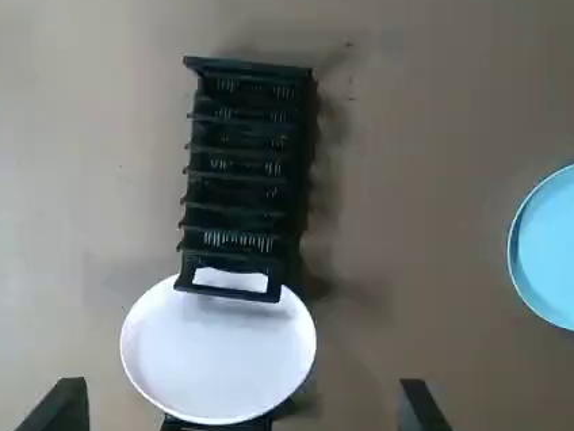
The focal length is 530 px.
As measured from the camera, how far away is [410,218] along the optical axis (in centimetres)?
57.7

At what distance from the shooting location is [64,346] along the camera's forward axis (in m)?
0.620

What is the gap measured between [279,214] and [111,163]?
0.201 m

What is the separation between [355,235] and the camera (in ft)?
1.911

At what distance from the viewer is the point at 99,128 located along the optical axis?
57.0cm

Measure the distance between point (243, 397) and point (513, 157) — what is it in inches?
14.57

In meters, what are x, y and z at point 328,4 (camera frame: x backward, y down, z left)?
(-0.538, -0.219, -0.043)

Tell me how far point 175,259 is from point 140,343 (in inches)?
4.55

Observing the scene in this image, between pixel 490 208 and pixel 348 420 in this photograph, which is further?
pixel 348 420

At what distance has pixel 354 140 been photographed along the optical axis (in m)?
0.563

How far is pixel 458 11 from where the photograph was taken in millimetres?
535

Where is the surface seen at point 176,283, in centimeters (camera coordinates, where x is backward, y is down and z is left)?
(-53.4, 6.9, 11.3)

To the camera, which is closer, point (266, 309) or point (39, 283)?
point (266, 309)

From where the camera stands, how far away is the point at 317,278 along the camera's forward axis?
23.35 inches

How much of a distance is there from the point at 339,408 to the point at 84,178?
1.298 feet

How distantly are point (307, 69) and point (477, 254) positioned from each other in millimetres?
276

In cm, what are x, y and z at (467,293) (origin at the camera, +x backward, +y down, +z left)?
(-59.0, 8.6, -20.1)

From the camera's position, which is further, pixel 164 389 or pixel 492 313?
pixel 492 313

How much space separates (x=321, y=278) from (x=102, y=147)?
28.5 cm

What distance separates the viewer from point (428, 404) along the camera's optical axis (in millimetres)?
126

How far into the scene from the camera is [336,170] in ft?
1.870

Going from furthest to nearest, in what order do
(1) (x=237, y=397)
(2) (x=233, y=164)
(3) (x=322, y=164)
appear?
(3) (x=322, y=164), (2) (x=233, y=164), (1) (x=237, y=397)

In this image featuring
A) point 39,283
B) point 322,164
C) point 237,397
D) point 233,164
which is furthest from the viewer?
point 39,283
